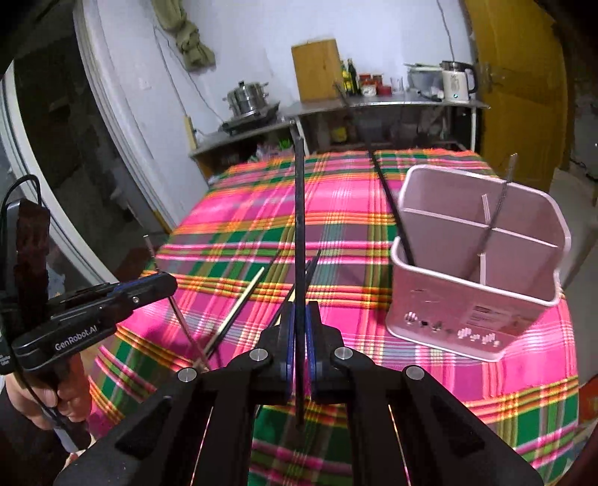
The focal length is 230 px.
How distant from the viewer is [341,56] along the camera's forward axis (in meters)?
1.063

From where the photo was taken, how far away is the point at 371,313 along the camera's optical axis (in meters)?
0.238

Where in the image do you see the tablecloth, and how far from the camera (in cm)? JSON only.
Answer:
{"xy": [355, 209], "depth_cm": 36.6}

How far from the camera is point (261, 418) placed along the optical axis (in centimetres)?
18.4

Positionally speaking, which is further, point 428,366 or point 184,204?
point 184,204

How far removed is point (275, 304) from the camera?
0.932 ft

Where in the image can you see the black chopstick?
(298, 224)

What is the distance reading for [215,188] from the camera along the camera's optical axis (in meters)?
0.609

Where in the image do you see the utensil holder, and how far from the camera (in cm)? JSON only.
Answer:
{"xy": [467, 299], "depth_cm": 12.7}

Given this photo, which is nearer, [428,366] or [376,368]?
[376,368]

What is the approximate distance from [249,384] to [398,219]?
5.65 inches

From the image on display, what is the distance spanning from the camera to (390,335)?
0.701 ft

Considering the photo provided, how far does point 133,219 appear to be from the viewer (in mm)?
2397

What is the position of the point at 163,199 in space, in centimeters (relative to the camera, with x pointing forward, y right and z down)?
(120.8, -80.7, -31.6)

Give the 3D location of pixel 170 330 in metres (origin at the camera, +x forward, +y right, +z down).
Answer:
(0.294, -0.188, 0.118)

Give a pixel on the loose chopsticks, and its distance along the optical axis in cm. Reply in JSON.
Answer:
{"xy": [243, 303], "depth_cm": 29.5}

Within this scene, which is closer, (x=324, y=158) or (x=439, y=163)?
(x=439, y=163)

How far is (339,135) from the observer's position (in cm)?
136.9

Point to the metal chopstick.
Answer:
(177, 311)

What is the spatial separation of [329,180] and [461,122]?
134.4cm

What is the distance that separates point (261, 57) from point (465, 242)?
1.716m

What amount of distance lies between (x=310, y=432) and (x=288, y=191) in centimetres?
42.4
